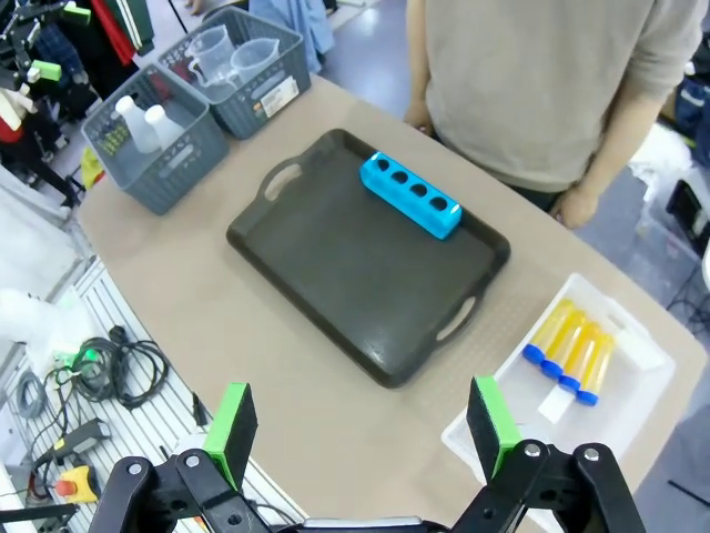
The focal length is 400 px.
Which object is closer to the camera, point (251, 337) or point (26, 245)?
point (251, 337)

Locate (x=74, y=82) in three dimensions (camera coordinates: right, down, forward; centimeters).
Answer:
(-122.4, -83.1, 131.2)

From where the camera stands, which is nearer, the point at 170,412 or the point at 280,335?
the point at 280,335

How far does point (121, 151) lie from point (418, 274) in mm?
746

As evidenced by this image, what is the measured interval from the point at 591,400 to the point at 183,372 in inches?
24.67

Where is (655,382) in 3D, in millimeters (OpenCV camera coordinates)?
(428, 156, 450)

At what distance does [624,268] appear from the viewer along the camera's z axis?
1.432 m

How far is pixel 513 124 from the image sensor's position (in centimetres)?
57.1

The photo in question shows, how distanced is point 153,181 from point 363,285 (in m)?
0.423

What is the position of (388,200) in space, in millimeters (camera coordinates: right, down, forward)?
(53, -118, 644)

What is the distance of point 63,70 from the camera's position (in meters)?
1.206

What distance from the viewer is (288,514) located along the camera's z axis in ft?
2.043

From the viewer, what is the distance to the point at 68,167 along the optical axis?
214.4 centimetres

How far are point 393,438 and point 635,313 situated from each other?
0.423 m

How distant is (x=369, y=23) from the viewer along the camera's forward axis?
7.089 ft

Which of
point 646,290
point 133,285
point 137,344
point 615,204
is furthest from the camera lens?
point 615,204

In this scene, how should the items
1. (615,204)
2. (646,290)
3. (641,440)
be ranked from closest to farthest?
(641,440)
(646,290)
(615,204)

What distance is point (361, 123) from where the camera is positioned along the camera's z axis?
733mm

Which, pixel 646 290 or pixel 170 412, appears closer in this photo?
pixel 170 412

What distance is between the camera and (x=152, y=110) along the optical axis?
2.123 feet

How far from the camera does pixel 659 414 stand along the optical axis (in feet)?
1.531

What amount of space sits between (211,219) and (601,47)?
27.04 inches

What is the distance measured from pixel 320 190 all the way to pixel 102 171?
5.135ft
